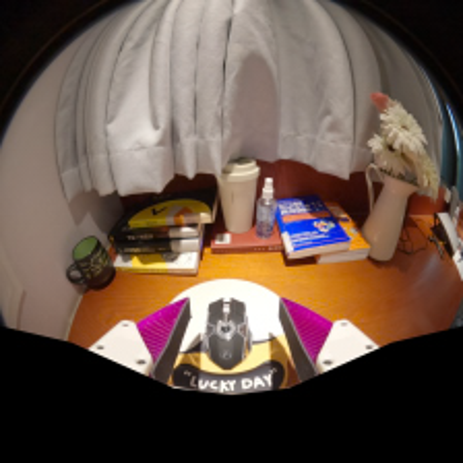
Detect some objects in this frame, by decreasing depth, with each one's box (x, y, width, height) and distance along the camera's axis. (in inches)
red book: [211, 213, 72, 41]; 16.4 in
blue book: [277, 194, 74, 64]; 15.4 in
black book: [110, 223, 90, 21]; 15.0 in
clear spray bottle: [256, 178, 21, 60]; 14.2 in
white travel cup: [217, 157, 43, 77]; 13.5 in
orange book: [316, 200, 54, 63]; 13.4 in
black mug: [66, 236, 50, 53]; 11.3 in
black computer mouse: [205, 298, 47, 72]; 8.5 in

